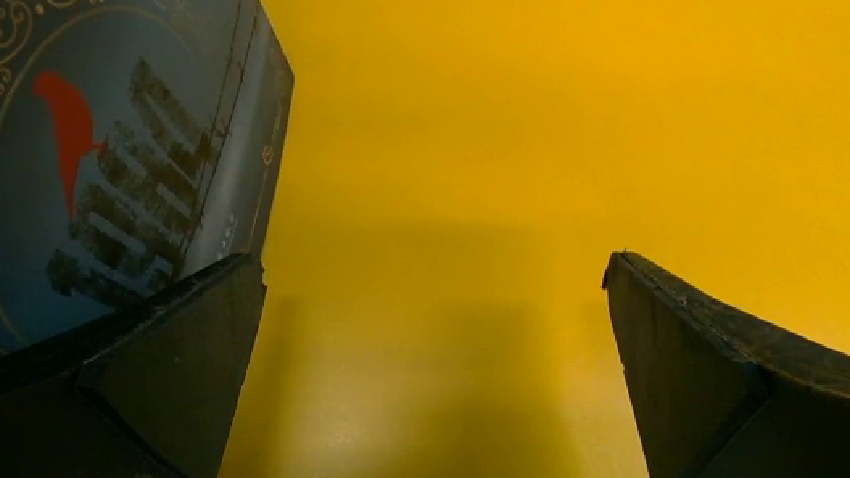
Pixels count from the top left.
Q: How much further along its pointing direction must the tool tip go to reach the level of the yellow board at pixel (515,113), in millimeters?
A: 69 millimeters
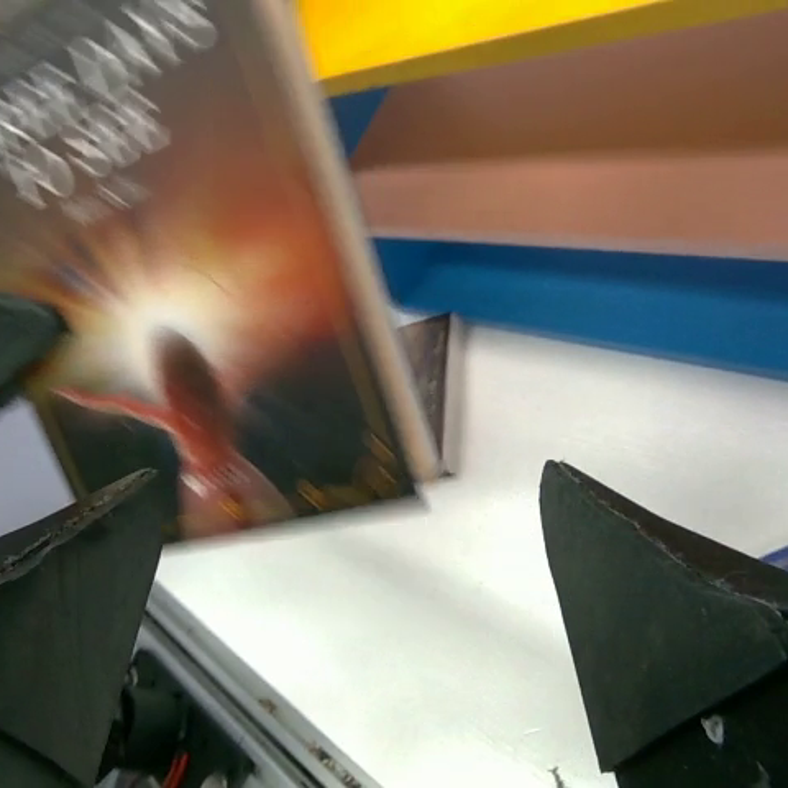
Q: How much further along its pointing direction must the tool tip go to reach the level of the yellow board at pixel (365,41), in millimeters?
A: 260 millimeters
